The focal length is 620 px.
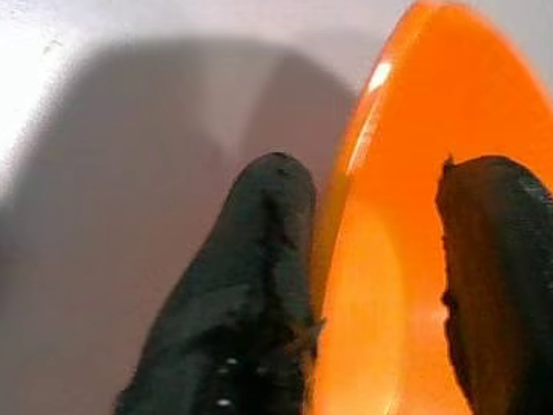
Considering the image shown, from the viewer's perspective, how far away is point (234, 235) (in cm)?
7.5

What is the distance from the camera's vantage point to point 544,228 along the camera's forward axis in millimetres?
71

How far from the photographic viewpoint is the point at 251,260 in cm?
7.0

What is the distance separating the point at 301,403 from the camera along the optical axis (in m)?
0.069

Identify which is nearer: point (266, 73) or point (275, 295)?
point (275, 295)

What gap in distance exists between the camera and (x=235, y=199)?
0.084 metres

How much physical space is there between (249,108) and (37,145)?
0.056 metres

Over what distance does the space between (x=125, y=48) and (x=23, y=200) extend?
3.7cm

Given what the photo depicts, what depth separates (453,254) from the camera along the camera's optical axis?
0.083m

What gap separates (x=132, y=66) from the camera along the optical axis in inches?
5.04

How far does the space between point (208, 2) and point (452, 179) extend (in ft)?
0.267

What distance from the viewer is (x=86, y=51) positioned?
0.120 meters

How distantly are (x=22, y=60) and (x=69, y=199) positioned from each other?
2.6cm

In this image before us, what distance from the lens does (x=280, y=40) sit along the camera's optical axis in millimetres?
163

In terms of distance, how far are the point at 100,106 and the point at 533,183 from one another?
0.082m

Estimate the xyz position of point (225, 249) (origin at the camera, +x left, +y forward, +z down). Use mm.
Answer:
(6, 73, 5)

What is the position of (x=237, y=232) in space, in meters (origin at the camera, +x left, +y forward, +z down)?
(0.005, 0.075, 0.003)

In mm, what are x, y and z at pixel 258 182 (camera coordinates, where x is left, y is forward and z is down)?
(2, 87, -4)
